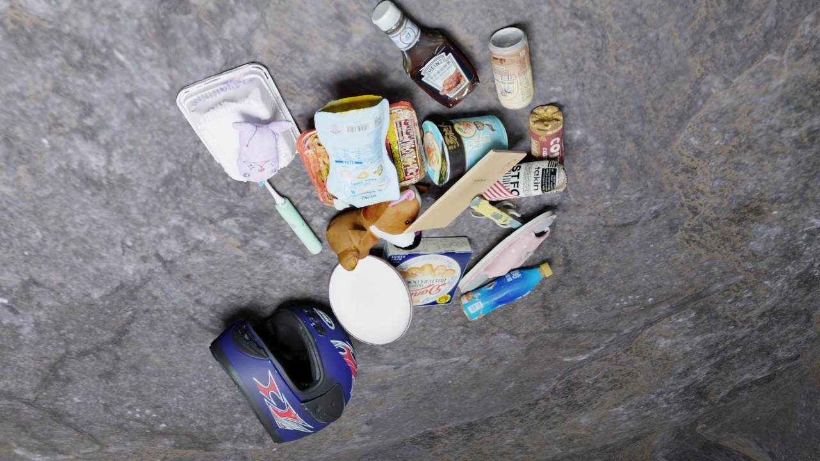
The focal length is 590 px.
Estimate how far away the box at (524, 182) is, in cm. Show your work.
Edges: (482, 192), (566, 180)
Physical size ≈ 15.3 cm
Apparent size = √((566 - 482)² + (192 - 180)²) = 85 px
Depth = focal length × physical size / apparent size = 590 × 15.3 / 85 = 106.2 cm
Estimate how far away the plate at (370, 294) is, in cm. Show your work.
Edges: (370, 255), (370, 344)
Physical size ≈ 17.8 cm
Apparent size = 344 - 255 = 89 px
Depth = focal length × physical size / apparent size = 590 × 17.8 / 89 = 118.0 cm
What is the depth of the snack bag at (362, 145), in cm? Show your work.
Edges: (349, 97), (363, 207)
Physical size ≈ 16.3 cm
Apparent size = √((363 - 349)² + (207 - 97)²) = 111 px
Depth = focal length × physical size / apparent size = 590 × 16.3 / 111 = 86.6 cm
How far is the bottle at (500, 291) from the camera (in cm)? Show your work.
Edges: (463, 310), (550, 267)
Physical size ≈ 22.3 cm
Apparent size = √((550 - 463)² + (310 - 267)²) = 97 px
Depth = focal length × physical size / apparent size = 590 × 22.3 / 97 = 135.6 cm
